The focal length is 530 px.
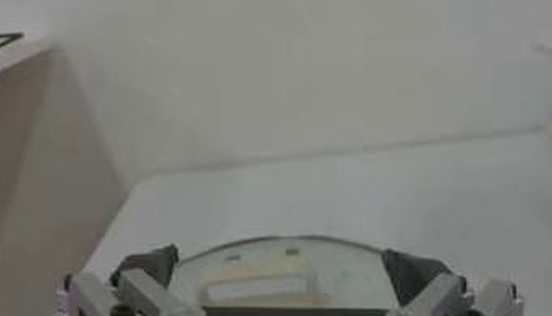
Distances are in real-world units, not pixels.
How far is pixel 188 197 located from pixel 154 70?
0.564ft

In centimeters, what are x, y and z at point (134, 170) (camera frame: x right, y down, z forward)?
(-19.5, 1.6, 72.8)

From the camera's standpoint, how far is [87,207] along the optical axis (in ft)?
2.470

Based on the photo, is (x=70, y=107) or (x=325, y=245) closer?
(x=325, y=245)

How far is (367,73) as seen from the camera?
66.3cm

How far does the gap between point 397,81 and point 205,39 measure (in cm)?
24.6

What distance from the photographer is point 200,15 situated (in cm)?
64.1

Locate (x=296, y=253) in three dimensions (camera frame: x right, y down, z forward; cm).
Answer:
(1.6, 8.1, 45.7)

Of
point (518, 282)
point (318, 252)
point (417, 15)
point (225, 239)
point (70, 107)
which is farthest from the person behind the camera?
point (70, 107)

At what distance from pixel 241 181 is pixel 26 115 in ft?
1.008

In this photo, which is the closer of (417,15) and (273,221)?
(273,221)

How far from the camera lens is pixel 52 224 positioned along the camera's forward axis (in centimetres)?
76.5

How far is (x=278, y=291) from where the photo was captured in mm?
351

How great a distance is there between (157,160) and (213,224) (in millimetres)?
194

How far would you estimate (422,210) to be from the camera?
1.762ft

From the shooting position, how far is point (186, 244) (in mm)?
536

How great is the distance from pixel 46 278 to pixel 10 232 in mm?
87

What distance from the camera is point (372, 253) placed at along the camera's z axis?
0.464 meters

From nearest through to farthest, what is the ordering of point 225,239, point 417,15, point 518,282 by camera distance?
point 518,282
point 225,239
point 417,15

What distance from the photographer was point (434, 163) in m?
0.630

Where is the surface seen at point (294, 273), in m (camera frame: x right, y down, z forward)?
(0.012, 0.076, 0.357)

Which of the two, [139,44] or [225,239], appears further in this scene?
[139,44]

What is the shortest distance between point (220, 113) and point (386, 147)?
0.726ft
